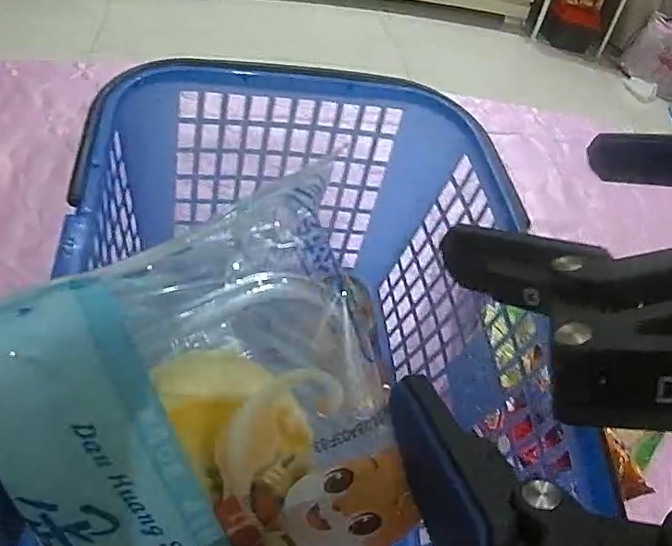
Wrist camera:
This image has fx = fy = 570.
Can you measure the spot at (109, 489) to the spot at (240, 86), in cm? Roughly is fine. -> 22 centimeters.
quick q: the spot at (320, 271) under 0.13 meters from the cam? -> Yes.
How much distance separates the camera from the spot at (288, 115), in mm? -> 271 millimeters.
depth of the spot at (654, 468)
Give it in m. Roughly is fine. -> 0.32 meters.
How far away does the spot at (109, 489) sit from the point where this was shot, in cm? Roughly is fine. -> 7 centimeters.
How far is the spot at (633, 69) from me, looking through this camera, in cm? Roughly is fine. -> 173 centimeters.
